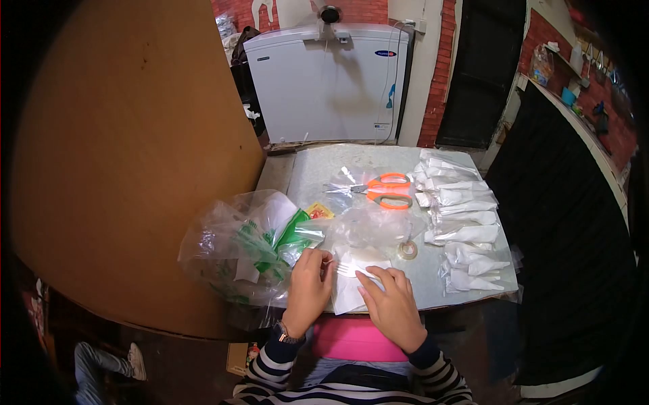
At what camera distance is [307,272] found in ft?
0.945

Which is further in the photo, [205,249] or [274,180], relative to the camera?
[274,180]

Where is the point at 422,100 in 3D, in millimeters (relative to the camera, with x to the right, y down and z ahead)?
(510, -539, 899)

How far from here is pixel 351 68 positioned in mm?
989

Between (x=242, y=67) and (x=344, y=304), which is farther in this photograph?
(x=242, y=67)

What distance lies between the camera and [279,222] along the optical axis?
15.02 inches

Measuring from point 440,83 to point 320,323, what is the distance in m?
1.093

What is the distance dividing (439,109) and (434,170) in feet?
2.398

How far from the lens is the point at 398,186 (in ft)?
1.520

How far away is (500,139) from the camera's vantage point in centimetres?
92.3

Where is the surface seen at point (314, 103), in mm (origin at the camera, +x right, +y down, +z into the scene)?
(-68, -638, 1211)

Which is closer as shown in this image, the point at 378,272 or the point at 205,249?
the point at 205,249

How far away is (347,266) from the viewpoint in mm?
369

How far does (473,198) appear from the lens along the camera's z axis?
354mm

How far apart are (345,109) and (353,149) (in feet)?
2.715

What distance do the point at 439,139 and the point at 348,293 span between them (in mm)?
1139

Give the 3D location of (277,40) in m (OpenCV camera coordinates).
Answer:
(-0.251, -0.864, 0.821)

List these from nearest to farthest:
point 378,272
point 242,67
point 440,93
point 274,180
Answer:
point 378,272 < point 274,180 < point 440,93 < point 242,67

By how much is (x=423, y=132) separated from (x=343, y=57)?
619 millimetres

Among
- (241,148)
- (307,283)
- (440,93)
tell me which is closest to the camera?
(307,283)

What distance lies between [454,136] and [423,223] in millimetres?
1000

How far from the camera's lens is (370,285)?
0.311 metres

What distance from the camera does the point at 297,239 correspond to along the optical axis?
39.1 centimetres
